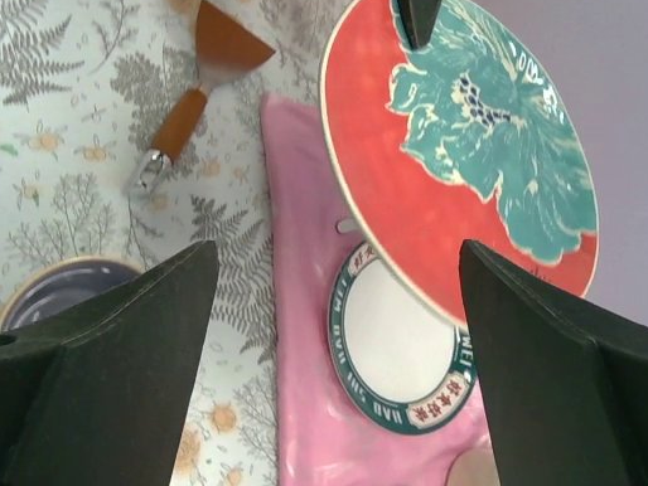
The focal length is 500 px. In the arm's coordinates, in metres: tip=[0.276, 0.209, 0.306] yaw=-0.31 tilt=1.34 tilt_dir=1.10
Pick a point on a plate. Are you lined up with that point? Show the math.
Plate: pixel (401, 360)
Going straight down, the gripper lands at: (126, 342)
Gap right in the image ≈ 0.261 m
Gap up in the image ≈ 0.001 m
Image right, in the arm's axes = (cos(yaw), sin(yaw)) = (cos(-0.31), sin(-0.31)) = (0.952, -0.305)
Image up, in the arm's axes = (-sin(yaw), cos(yaw)) = (0.305, 0.952)
Move = gap right × image right + gap up × image up = 0.261 × (0.952, -0.305) + 0.001 × (0.305, 0.952) = (0.249, -0.079) m
Goal = tip + move = (0.276, 0.209) + (0.249, -0.079) = (0.525, 0.130) m
Length of the move = √(0.249² + (-0.079)²) = 0.261 m
Lined up (within 0.02 m)? 0.261 ≥ 0.02, so no
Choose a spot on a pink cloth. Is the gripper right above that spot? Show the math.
Pink cloth: pixel (332, 447)
Going straight down, the gripper lands at: (126, 342)
Gap right in the image ≈ 0.182 m
Gap up in the image ≈ -0.075 m
Image right, in the arm's axes = (cos(yaw), sin(yaw)) = (cos(-0.31), sin(-0.31)) = (0.952, -0.305)
Image up, in the arm's axes = (-sin(yaw), cos(yaw)) = (0.305, 0.952)
Move = gap right × image right + gap up × image up = 0.182 × (0.952, -0.305) + (-0.075) × (0.305, 0.952) = (0.150, -0.127) m
Goal = tip + move = (0.276, 0.209) + (0.150, -0.127) = (0.426, 0.082) m
Length of the move = √(0.150² + (-0.127)²) = 0.197 m
Lined up (within 0.02 m)? 0.197 ≥ 0.02, so no
